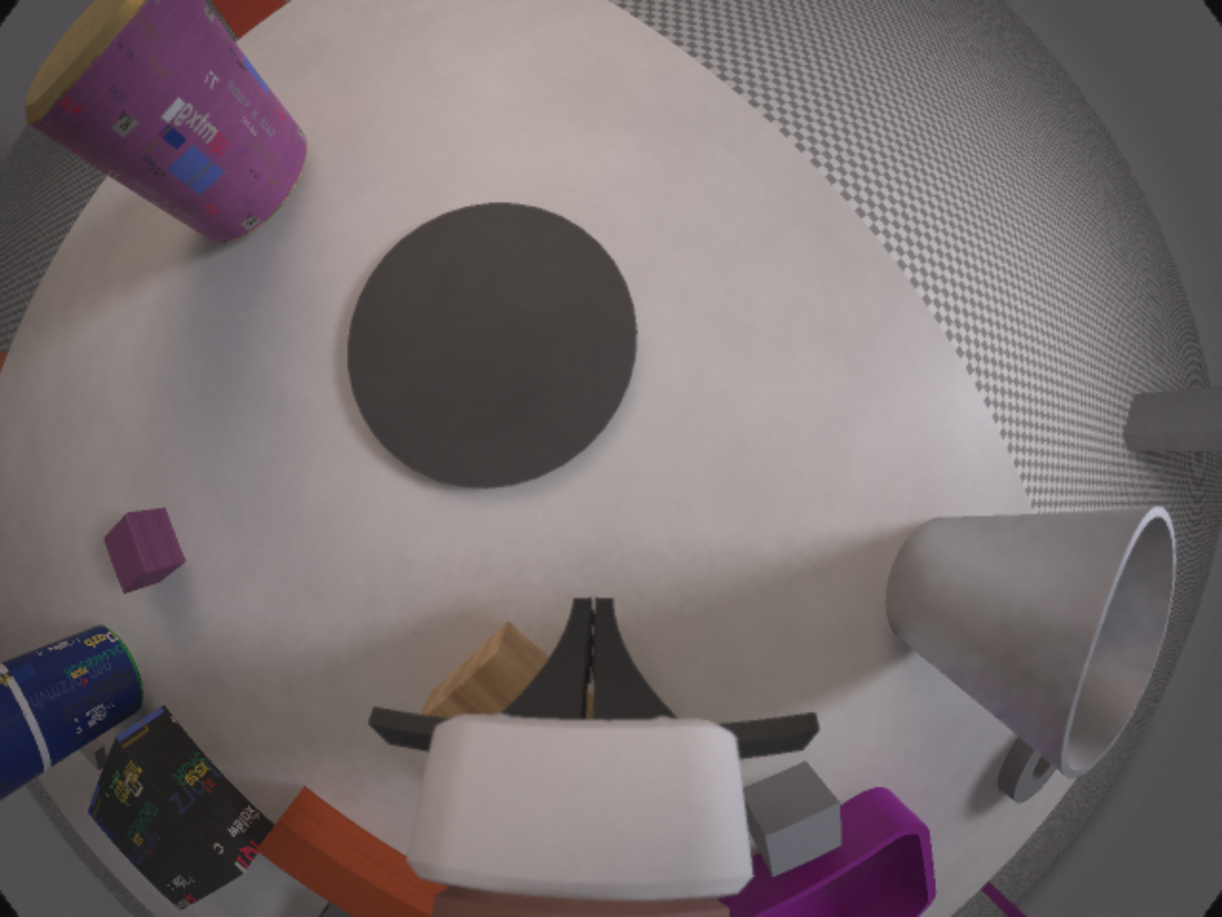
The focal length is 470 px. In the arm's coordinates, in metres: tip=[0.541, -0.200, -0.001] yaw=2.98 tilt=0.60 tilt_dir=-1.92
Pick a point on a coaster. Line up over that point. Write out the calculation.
Coaster: at (491, 344)
Spot straight below the gripper: (591, 587)
Gap right in the image ~ -0.032 m
Gap up in the image ~ 0.085 m
Image right, in the arm's axes = (cos(yaw), sin(yaw)) = (cos(2.98), sin(2.98)) = (-0.987, 0.161)
Image up, in the arm's axes = (-sin(yaw), cos(yaw)) = (-0.161, -0.987)
Move = gap right * image right + gap up * image up = -0.032 * (-0.987, 0.161) + 0.085 * (-0.161, -0.987) = (0.018, -0.089) m
Goal = tip + move = (0.541, -0.200) + (0.018, -0.089) = (0.559, -0.289) m
Length of the move = sqrt(0.018**2 + (-0.089)**2) = 0.091 m
Lined up before moving (within 0.02 m)? 0.091 >= 0.02, so no
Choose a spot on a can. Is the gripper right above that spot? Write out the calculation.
Can: at (218, 157)
Spot straight below the gripper: (591, 587)
Gap right in the image ~ -0.132 m
Gap up in the image ~ 0.155 m
Image right, in the arm's axes = (cos(yaw), sin(yaw)) = (cos(2.98), sin(2.98)) = (-0.987, 0.161)
Image up, in the arm's axes = (-sin(yaw), cos(yaw)) = (-0.161, -0.987)
Move = gap right * image right + gap up * image up = -0.132 * (-0.987, 0.161) + 0.155 * (-0.161, -0.987) = (0.105, -0.174) m
Goal = tip + move = (0.541, -0.200) + (0.105, -0.174) = (0.646, -0.374) m
Length of the move = sqrt(0.105**2 + (-0.174)**2) = 0.203 m
Lined up (within 0.02 m)? 0.203 >= 0.02, so no
